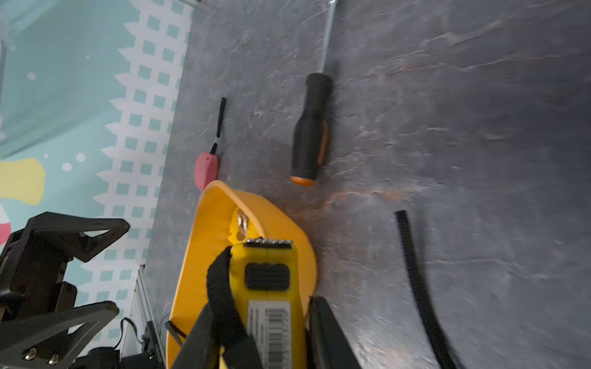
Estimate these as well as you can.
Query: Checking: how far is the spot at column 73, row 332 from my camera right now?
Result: Around 8.6 in.
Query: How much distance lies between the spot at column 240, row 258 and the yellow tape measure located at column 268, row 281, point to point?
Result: Around 0.4 in.
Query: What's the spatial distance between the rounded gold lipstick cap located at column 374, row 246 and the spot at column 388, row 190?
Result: Not in frame.
